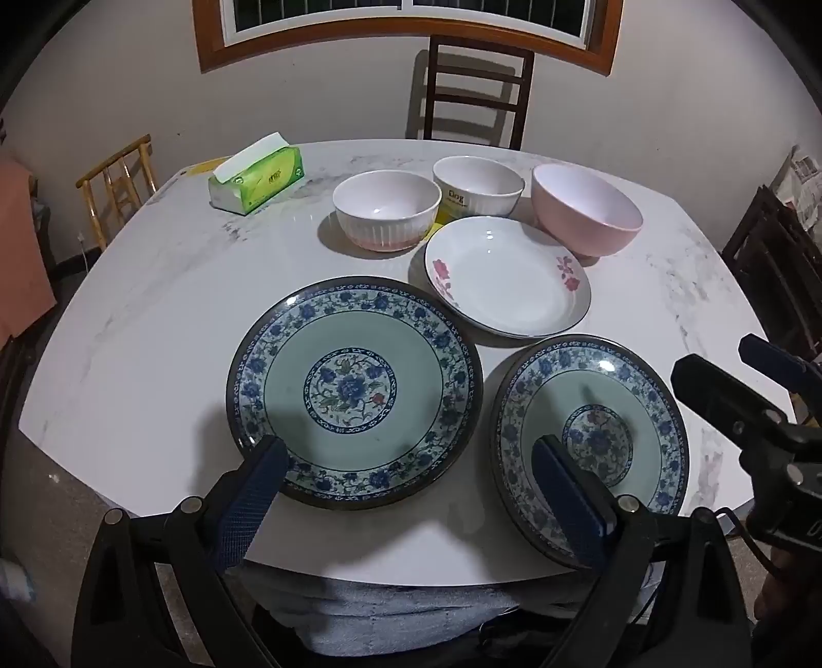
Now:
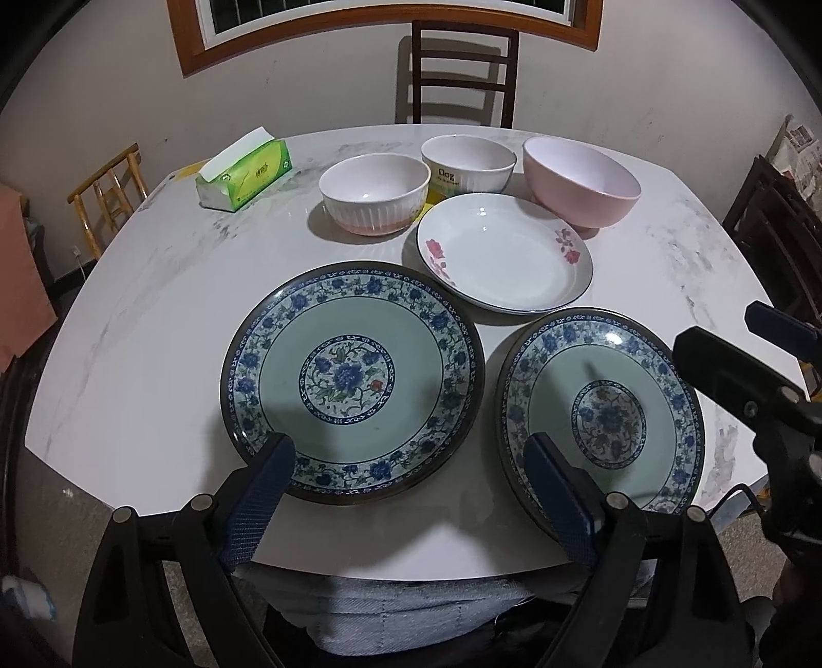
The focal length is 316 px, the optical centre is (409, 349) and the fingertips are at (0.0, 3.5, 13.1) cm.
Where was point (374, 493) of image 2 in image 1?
[372, 500]
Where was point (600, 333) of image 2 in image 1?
[594, 359]
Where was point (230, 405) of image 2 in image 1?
[235, 407]
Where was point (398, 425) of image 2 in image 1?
[398, 437]
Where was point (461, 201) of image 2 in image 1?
[469, 223]
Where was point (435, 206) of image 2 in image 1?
[444, 227]
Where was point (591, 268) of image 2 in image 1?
[590, 296]
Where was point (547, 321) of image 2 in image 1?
[544, 346]
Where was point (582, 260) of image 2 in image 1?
[582, 287]
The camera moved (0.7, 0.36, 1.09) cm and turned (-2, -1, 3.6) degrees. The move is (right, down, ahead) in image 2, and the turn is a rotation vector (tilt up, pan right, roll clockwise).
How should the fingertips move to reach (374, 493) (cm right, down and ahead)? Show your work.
In image 1: (372, 500)
Lens distortion: too large to triangulate
Depth by eye: about 17.3 cm
Right of the camera: about -2.1 cm
Down from the camera: about 8.5 cm
Offset = (right, down, depth) - fingertips = (-2.1, 8.5, 17.3) - (0.0, 3.5, 13.1) = (-2.1, 5.0, 4.2) cm
Between the fingers? no
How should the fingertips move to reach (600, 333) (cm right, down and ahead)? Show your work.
In image 1: (594, 359)
Lens distortion: too large to triangulate
Depth by eye: about 23.3 cm
Right of the camera: about 16.2 cm
Down from the camera: about -1.4 cm
Offset = (right, down, depth) - fingertips = (16.2, -1.4, 23.3) - (0.0, 3.5, 13.1) = (16.2, -4.9, 10.2) cm
Between the fingers? no
